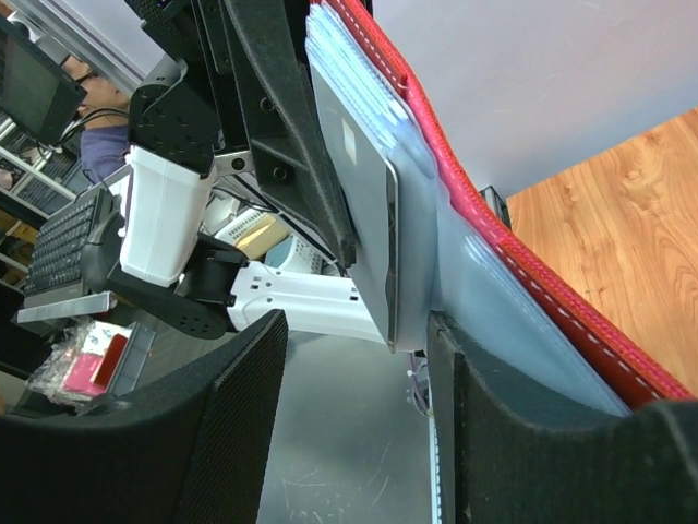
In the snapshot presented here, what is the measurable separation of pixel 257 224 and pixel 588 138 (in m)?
0.605

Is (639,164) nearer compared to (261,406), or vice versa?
(261,406)

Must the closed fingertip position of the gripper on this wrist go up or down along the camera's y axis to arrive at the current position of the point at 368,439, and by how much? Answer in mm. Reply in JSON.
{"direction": "down", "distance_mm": 213}

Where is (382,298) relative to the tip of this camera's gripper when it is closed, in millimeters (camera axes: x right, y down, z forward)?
(8, -7, 7)

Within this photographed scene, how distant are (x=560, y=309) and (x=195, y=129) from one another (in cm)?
26.1

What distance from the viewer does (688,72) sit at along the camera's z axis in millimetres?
561

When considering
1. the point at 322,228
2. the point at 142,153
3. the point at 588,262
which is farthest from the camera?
the point at 588,262

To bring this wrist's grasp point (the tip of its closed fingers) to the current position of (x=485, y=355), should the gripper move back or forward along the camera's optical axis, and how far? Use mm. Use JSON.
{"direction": "back", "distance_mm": 48}

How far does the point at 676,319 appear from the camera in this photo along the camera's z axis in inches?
17.20

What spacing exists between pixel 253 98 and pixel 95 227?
1.545 ft

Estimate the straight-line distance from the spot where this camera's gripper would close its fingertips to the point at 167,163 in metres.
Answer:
0.249

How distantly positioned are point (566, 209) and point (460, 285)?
0.556 metres

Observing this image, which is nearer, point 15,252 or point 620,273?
point 620,273

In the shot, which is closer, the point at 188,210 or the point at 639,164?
the point at 188,210

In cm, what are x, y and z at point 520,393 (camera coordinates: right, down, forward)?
(3.0, 2.3, 7.9)

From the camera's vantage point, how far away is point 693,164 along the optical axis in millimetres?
516

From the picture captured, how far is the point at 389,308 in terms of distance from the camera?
0.507 ft

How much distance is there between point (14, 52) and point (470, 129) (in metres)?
0.545

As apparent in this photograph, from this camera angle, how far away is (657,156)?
0.556 m

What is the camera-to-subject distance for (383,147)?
0.114m

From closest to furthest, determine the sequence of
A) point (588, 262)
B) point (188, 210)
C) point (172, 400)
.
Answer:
point (172, 400) → point (188, 210) → point (588, 262)

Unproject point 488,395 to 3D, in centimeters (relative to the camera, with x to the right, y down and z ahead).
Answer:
(2.4, 2.3, 7.8)

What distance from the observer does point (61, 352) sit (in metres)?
3.592

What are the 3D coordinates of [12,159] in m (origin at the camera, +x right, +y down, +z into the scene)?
(-2.523, -0.767, 3.642)

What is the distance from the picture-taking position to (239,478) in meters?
0.096

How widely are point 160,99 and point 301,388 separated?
577 millimetres

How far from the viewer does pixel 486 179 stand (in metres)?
0.721
